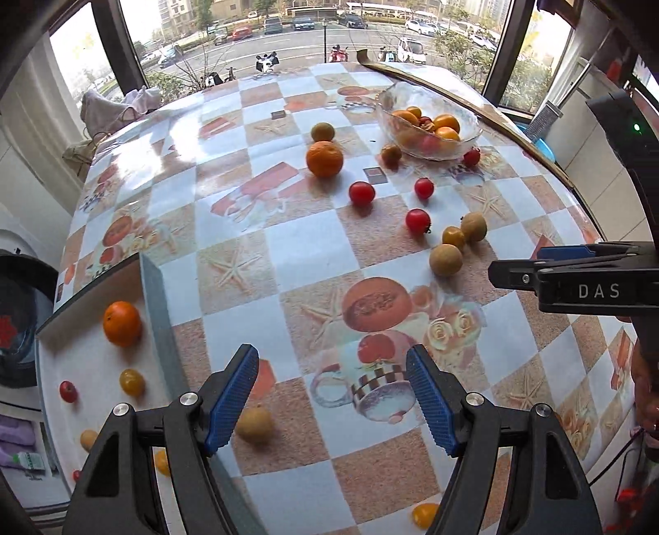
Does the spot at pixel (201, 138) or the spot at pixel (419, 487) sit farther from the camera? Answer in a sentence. The spot at pixel (201, 138) is deeper.
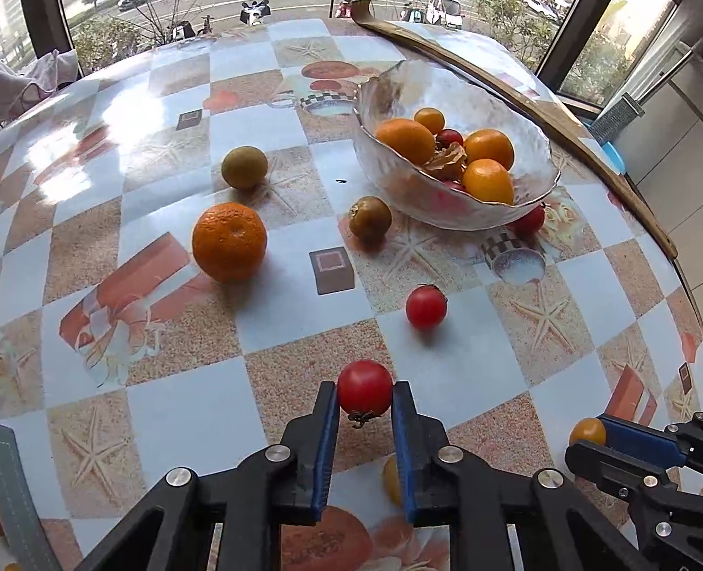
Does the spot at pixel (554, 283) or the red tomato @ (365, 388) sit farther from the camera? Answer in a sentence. The spot at pixel (554, 283) is deeper.
